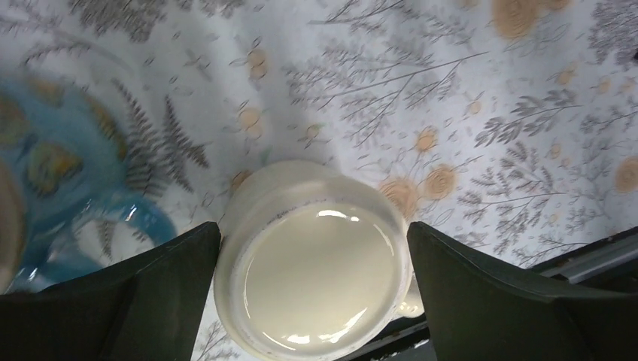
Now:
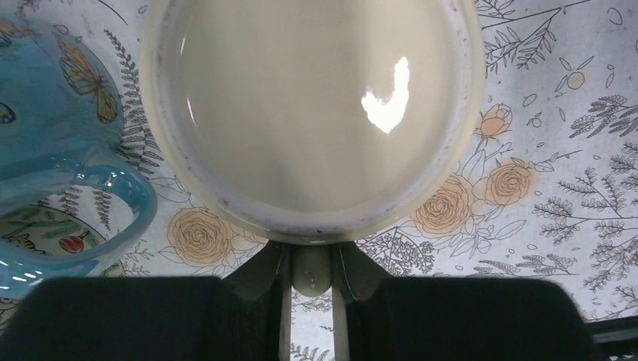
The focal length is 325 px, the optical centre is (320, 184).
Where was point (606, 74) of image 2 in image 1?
[492, 102]
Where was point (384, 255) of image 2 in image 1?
hidden
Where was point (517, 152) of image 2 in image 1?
[443, 160]
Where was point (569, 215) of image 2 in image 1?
[480, 202]
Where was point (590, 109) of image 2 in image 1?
[485, 127]
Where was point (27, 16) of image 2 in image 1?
[32, 69]
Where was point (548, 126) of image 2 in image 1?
[461, 140]
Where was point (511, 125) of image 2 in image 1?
[437, 140]
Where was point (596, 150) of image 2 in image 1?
[491, 154]
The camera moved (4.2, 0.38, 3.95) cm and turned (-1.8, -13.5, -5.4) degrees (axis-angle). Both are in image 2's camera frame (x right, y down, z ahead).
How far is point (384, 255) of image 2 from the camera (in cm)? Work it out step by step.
In image 1: hidden, so can't triangulate
Depth by eye ≈ 20.4 cm
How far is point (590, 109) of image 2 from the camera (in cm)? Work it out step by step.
In image 1: (485, 127)
Lens distortion: small
Corrected for the turn = (485, 127) rotated by (1.8, 13.5, 5.4) degrees = (605, 128)
Disparity in y = 128 - 109 = 19 px
Pixels from centre = 128 - 184 = -56 px
Depth = (focal length * move down - pixels from centre * move ahead) / disparity = (325 * 0.38 - (-56) * 3.95) / 19 = (123.5 - (-221.2)) / 19 = 344.7 / 19 = 18.1 cm
